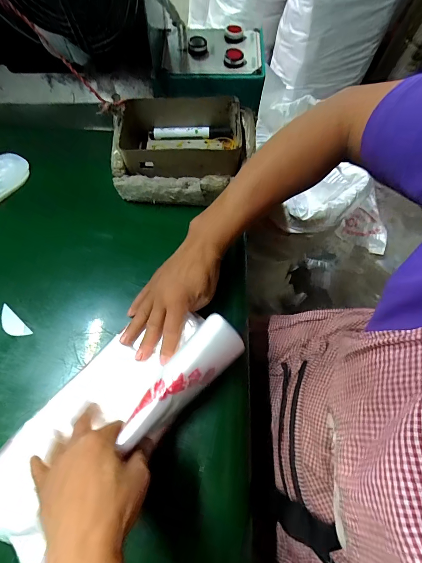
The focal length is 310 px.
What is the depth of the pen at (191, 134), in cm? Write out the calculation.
Edges: (148, 133), (232, 132)
Physical span parallel to the image plane ≈ 13.3 cm
Span in the image = sqrt((232 - 148)^2 + (133 - 132)^2) = 84 px
Distance from the camera = focal length * physical span / span in the image = 310 * 13.3 / 84 = 49.1 cm
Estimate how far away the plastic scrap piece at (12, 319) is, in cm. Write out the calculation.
Edges: (3, 304), (32, 334)
Physical span parallel to the image plane ≈ 5.5 cm
Span in the image = sqrt((32 - 3)^2 + (334 - 304)^2) = 42 px
Distance from the camera = focal length * physical span / span in the image = 310 * 5.5 / 42 = 40.6 cm
